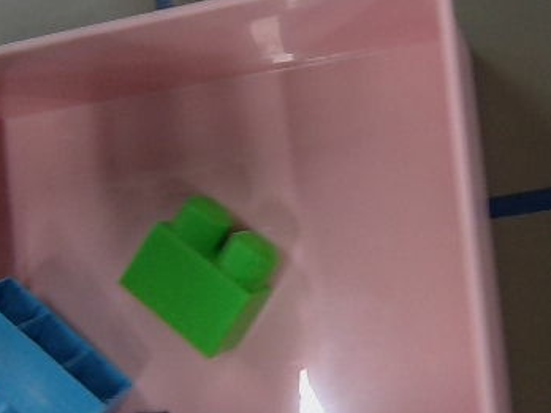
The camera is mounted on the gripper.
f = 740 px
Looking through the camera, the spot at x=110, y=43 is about 315 mm away.
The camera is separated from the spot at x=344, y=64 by 363 mm.
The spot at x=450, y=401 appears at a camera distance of 352 mm.
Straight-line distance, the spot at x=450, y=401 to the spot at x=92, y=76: 234 mm.
